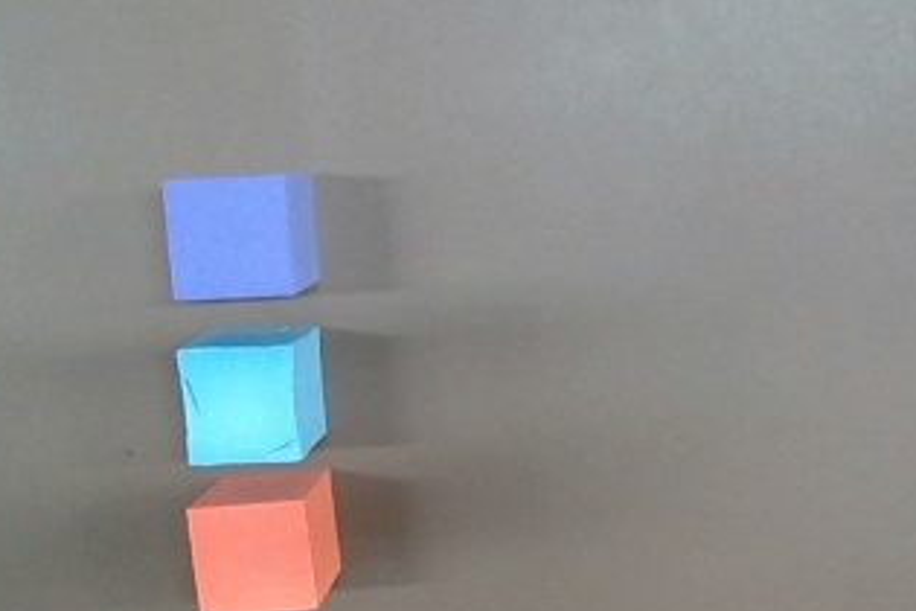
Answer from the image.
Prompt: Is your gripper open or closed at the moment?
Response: Can't tell, it's not in view

Prompt: Before I pick it up, is the blue block at 248,397 wider than 40 millimeters? Reply YES or NO.
Response: YES

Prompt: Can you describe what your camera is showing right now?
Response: I see three cubes in a column on the left side of a plain grey-brown surface. From top to bottom they are blue-violet, light blue and orange-red. The rest of the surface looks empty.

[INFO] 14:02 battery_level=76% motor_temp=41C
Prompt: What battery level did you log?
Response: 76%

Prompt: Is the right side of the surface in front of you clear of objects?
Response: Yes, the right side of the surface is empty.

